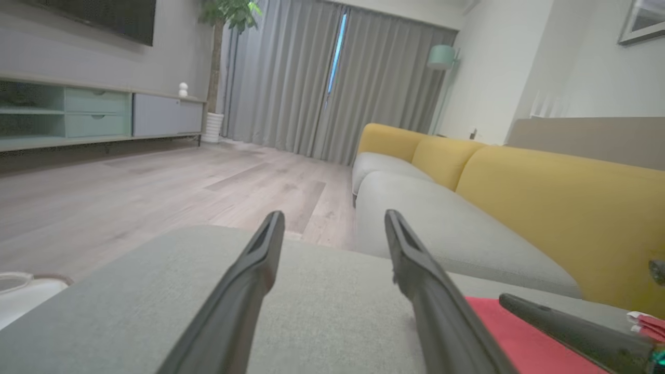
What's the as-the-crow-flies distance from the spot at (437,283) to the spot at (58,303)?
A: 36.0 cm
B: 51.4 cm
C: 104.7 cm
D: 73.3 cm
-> A
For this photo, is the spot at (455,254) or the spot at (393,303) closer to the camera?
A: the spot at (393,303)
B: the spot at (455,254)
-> A
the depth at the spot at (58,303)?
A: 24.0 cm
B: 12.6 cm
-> A
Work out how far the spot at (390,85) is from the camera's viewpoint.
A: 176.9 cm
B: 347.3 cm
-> B
